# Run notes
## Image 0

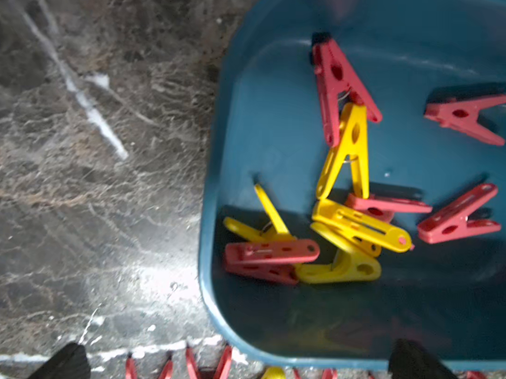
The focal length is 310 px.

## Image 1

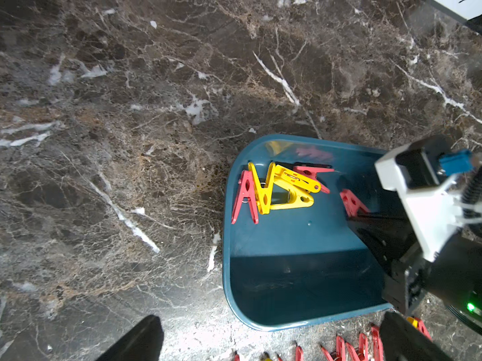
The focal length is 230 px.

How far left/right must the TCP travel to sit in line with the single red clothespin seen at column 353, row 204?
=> Right by 109 mm
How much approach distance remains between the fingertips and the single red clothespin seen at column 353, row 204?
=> 193 mm
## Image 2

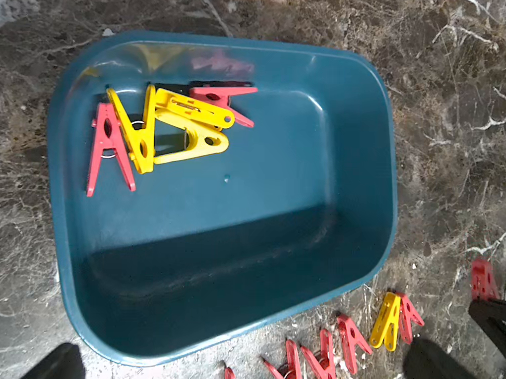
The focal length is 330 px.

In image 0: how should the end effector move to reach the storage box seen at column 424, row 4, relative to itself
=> Right by 81 mm, up by 90 mm, forward by 88 mm
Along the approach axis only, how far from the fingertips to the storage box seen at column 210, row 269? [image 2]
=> 131 mm
